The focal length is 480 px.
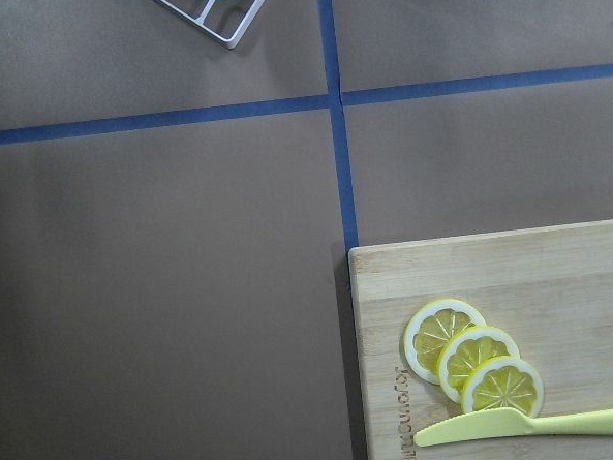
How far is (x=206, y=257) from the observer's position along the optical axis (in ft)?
1.143

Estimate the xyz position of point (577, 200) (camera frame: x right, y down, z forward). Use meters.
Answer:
(0.199, -0.022, 0.355)

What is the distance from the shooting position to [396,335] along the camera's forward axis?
0.342 meters

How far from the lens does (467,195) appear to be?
13.89 inches

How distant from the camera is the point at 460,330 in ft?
1.110

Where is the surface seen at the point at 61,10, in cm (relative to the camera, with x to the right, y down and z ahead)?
(-17.6, -15.7, 34.3)

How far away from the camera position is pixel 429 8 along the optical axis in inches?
13.80

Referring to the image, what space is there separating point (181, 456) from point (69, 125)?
0.830 feet

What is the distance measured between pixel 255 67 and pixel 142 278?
0.569ft

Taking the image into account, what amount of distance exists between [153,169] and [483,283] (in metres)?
0.249

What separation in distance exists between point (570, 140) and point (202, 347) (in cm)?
30.9

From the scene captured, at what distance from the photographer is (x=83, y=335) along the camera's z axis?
1.137ft

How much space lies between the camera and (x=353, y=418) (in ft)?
1.156

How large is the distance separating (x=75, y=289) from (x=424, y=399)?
0.262 m

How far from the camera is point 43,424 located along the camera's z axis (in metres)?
0.346

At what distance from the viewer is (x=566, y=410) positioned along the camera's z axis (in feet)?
1.134

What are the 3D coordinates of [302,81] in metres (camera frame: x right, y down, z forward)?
(-0.003, -0.108, 0.349)

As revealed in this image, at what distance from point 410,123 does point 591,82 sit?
137 millimetres
